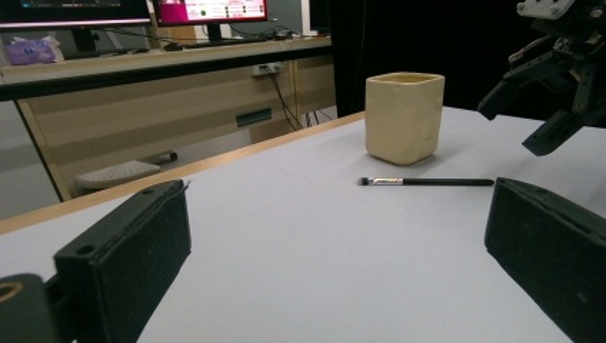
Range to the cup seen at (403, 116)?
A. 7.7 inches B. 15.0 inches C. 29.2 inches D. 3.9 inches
B
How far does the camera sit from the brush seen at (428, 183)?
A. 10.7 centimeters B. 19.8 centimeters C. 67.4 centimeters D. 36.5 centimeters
D
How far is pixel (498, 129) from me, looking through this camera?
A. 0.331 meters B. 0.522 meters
B
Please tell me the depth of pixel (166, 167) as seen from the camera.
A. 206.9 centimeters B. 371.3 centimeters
A
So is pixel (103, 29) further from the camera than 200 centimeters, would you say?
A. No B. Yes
A
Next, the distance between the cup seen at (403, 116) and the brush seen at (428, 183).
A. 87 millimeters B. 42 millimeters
A
